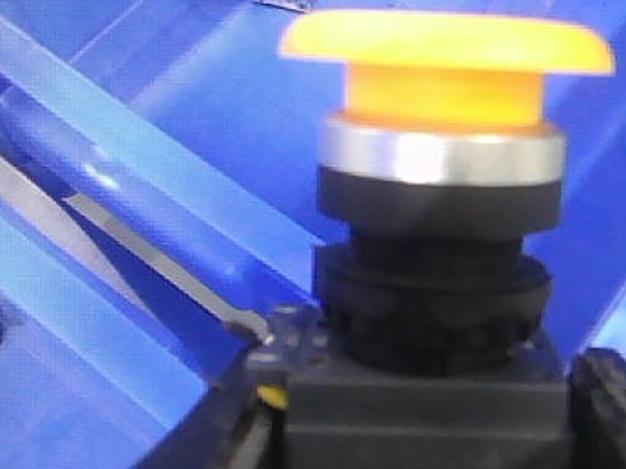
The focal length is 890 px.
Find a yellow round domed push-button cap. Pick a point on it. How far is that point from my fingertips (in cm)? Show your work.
Where the fingertips would meet: at (418, 464), depth ≈ 11.6 cm
Yellow round domed push-button cap: at (433, 71), depth ≈ 10.2 cm
Forward = object depth - fingertip depth = 10.2 - 11.6 = -1.4 cm
Right of the fingertips ≈ 0.2 cm
Down from the fingertips ≈ -4.9 cm
Distance = √(forward² + right² + down²) = √((-1.4)² + 0.2² + (-4.9)²) = 5.1 cm
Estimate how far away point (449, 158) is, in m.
0.100
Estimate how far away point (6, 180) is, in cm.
43.1
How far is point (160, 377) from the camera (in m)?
0.243
